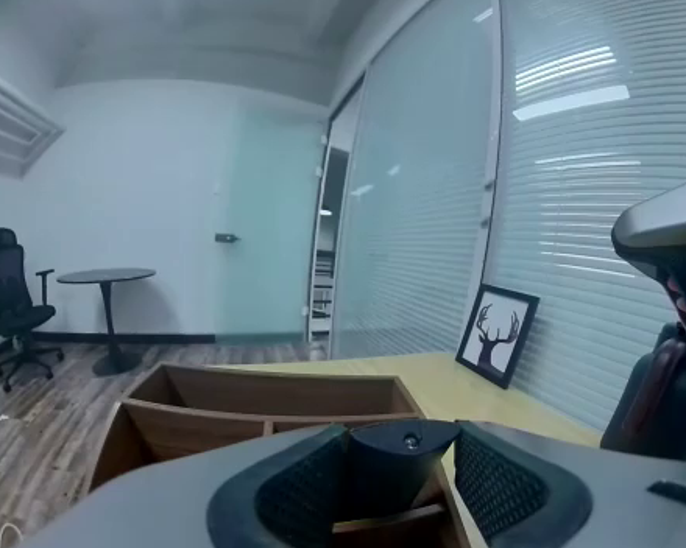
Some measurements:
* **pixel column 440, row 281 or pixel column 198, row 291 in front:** pixel column 440, row 281
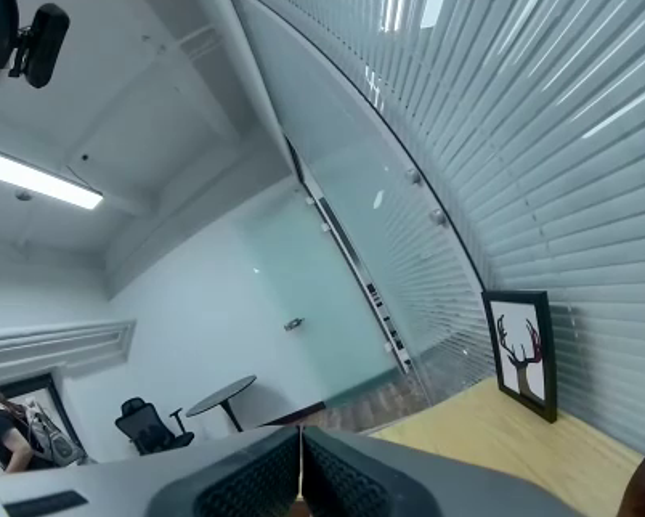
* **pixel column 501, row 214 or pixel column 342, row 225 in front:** pixel column 501, row 214
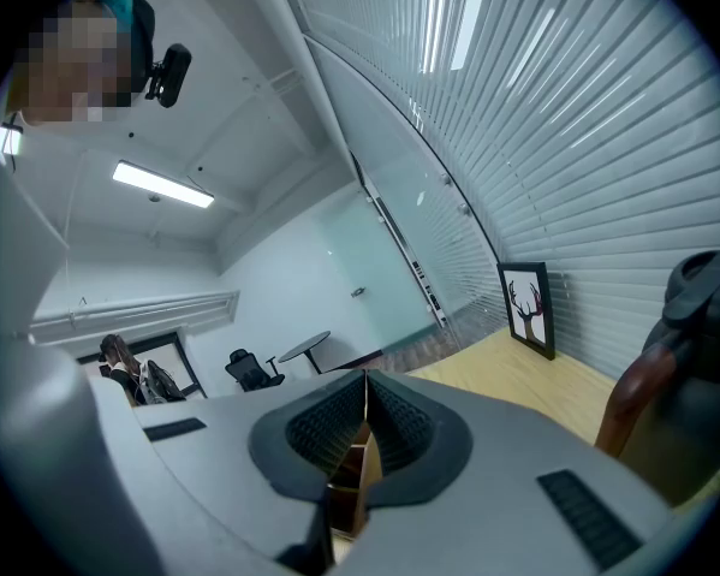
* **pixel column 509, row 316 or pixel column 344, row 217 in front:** pixel column 509, row 316
